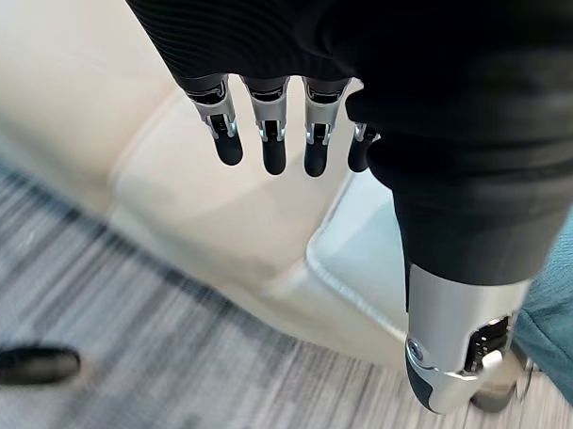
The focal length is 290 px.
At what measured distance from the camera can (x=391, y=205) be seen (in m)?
0.28

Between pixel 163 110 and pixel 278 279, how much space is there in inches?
8.07

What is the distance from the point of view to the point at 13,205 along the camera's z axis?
523mm

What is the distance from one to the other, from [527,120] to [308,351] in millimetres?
784

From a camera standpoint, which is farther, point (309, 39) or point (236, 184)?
point (236, 184)

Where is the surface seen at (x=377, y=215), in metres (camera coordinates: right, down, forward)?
(0.088, 0.002, 0.283)

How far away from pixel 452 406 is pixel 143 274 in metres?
0.62

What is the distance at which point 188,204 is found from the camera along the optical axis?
295mm

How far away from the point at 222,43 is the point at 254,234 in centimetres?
24.5

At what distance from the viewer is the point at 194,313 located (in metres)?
0.63

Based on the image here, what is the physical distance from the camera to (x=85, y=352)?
0.52 m

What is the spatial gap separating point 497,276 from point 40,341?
66.6cm

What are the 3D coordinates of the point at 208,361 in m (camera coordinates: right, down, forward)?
(-0.165, 0.315, 0.619)

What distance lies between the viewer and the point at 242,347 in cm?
65.8

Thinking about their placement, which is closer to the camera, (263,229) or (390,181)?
(390,181)

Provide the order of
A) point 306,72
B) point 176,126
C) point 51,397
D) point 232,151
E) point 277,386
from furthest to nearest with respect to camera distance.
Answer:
point 277,386
point 51,397
point 176,126
point 232,151
point 306,72

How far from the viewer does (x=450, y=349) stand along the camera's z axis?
6.8cm

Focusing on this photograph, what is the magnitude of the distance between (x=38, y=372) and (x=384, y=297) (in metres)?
0.57

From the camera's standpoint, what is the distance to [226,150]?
0.531ft

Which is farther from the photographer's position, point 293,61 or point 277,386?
point 277,386

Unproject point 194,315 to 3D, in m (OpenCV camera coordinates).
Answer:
(-0.196, 0.217, 0.625)

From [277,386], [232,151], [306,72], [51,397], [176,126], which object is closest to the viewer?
[306,72]

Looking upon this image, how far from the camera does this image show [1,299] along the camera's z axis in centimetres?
48.5
